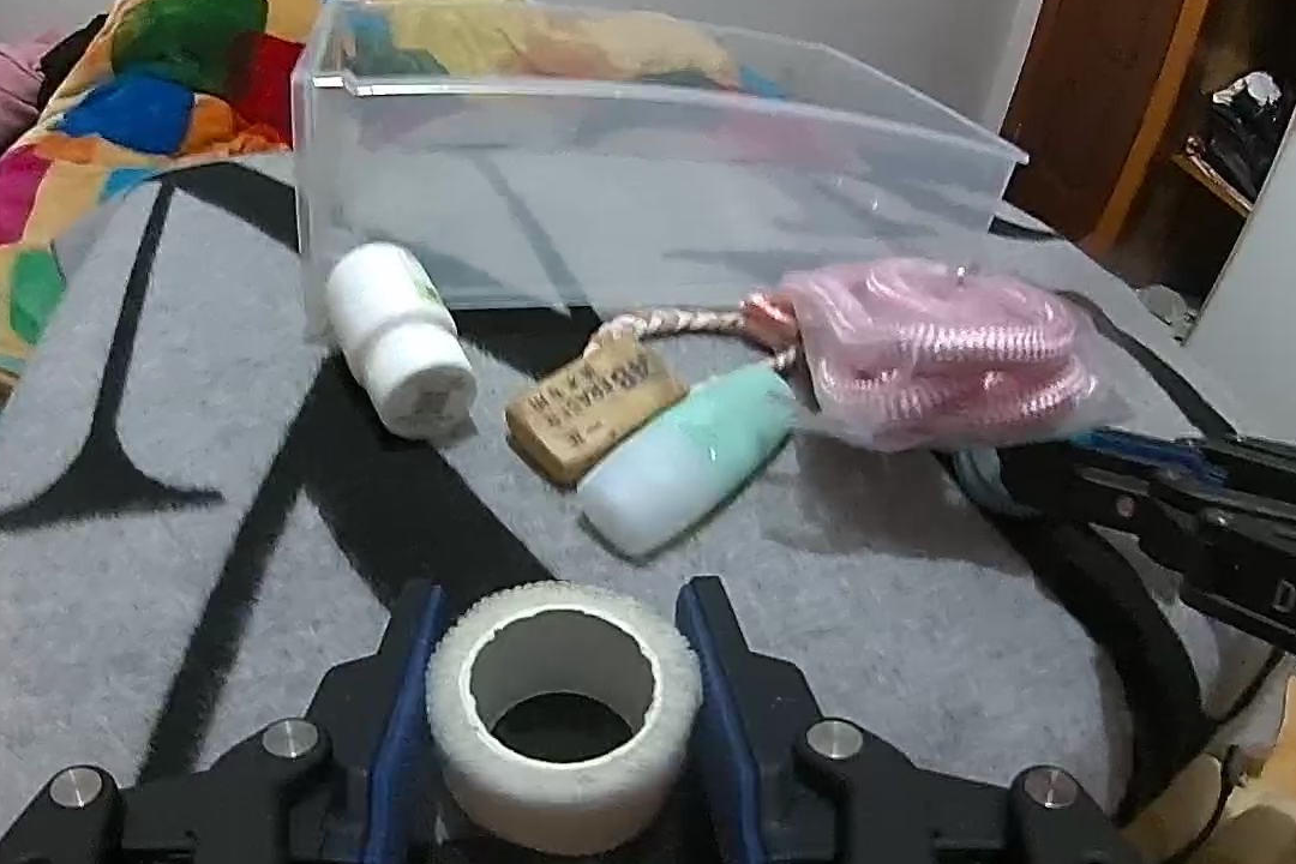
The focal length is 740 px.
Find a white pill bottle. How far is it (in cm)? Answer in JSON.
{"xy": [401, 336], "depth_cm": 17.0}
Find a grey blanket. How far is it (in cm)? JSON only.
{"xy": [147, 600], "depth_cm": 13.0}
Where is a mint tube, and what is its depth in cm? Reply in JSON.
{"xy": [687, 468], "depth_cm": 16.3}
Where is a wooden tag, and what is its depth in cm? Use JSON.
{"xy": [597, 414], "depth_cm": 17.4}
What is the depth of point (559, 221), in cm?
21.0
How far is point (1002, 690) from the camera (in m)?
0.133
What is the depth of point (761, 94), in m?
0.353
